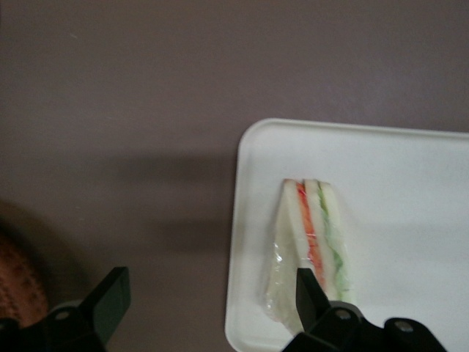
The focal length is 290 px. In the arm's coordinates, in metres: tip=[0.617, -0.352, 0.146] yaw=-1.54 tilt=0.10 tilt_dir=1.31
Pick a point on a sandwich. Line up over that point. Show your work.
Sandwich: pixel (313, 233)
Going straight down, the gripper lands at: (237, 211)
Gap right in the image ≈ 0.074 m
Gap up in the image ≈ -0.013 m
Image right, in the arm's axes = (cos(yaw), sin(yaw)) = (cos(-1.54), sin(-1.54)) = (0.031, -1.000)
Image up, in the arm's axes = (-sin(yaw), cos(yaw)) = (1.000, 0.031)
Move = gap right × image right + gap up × image up = 0.074 × (0.031, -1.000) + (-0.013) × (1.000, 0.031) = (-0.011, -0.074) m
Target = tip + move = (0.617, -0.352) + (-0.011, -0.074) = (0.606, -0.426) m
Distance to move = √((-0.011)² + (-0.074)²) = 0.075 m
Lined up before the move (within 0.02 m)? 0.075 ≥ 0.02, so no
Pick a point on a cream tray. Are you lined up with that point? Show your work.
Cream tray: pixel (410, 169)
Going straight down, the gripper lands at: (237, 211)
Gap right in the image ≈ 0.173 m
Gap up in the image ≈ 0.044 m
Image right, in the arm's axes = (cos(yaw), sin(yaw)) = (cos(-1.54), sin(-1.54)) = (0.031, -1.000)
Image up, in the arm's axes = (-sin(yaw), cos(yaw)) = (1.000, 0.031)
Move = gap right × image right + gap up × image up = 0.173 × (0.031, -1.000) + 0.044 × (1.000, 0.031) = (0.049, -0.172) m
Target = tip + move = (0.617, -0.352) + (0.049, -0.172) = (0.666, -0.524) m
Distance to move = √(0.049² + (-0.172)²) = 0.179 m
Lined up (within 0.02 m)? 0.179 ≥ 0.02, so no
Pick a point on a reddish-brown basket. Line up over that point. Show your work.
Reddish-brown basket: pixel (15, 290)
Going straight down, the gripper lands at: (237, 211)
Gap right in the image ≈ -0.218 m
Gap up in the image ≈ -0.070 m
Image right, in the arm's axes = (cos(yaw), sin(yaw)) = (cos(-1.54), sin(-1.54)) = (0.031, -1.000)
Image up, in the arm's axes = (-sin(yaw), cos(yaw)) = (1.000, 0.031)
Move = gap right × image right + gap up × image up = -0.218 × (0.031, -1.000) + (-0.070) × (1.000, 0.031) = (-0.077, 0.216) m
Target = tip + move = (0.617, -0.352) + (-0.077, 0.216) = (0.540, -0.136) m
Distance to move = √((-0.077)² + 0.216²) = 0.229 m
Lined up before the move (within 0.02 m)? 0.229 ≥ 0.02, so no
